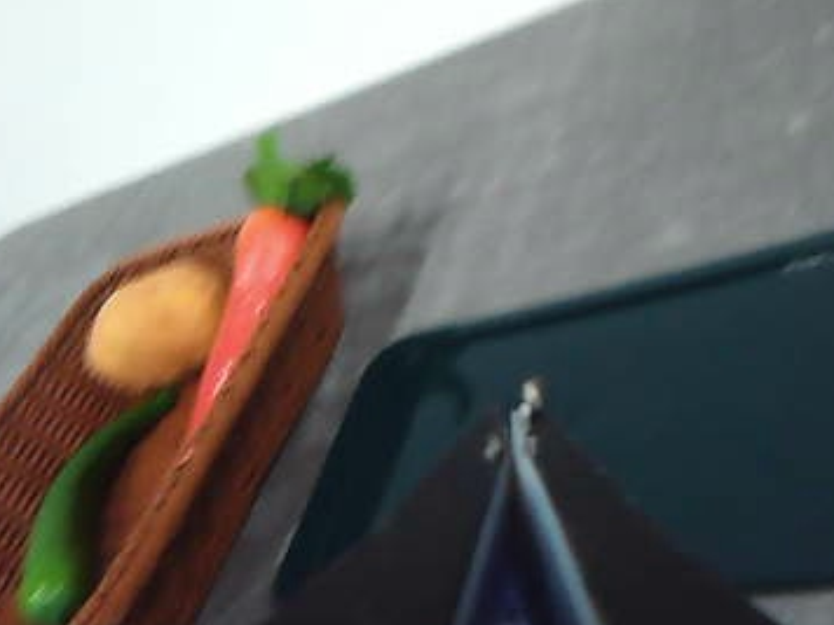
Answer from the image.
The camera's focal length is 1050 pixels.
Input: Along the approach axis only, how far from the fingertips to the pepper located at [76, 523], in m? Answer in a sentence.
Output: In the pointing direction, the distance still to close between the jaws and the pepper located at [76, 523] is 0.306 metres.
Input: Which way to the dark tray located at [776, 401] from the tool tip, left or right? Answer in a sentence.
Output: To line up with the dark tray located at [776, 401], the gripper must shift right.
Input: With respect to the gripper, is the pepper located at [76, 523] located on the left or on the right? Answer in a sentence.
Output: With respect to the fingers, the pepper located at [76, 523] is located on the left.
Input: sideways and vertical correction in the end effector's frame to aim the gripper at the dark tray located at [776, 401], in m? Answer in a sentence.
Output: The alignment correction needed for the dark tray located at [776, 401] in the end effector's frame is 0.094 metres right and 0.122 metres down.
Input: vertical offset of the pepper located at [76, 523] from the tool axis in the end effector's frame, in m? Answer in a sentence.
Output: The gripper's vertical error to the pepper located at [76, 523], expressed in its own frame, is 0.233 metres down.
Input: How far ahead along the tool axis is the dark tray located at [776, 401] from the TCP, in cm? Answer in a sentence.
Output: In the gripper's forward direction, the gap from the tips to the dark tray located at [776, 401] measures 22.7 centimetres.
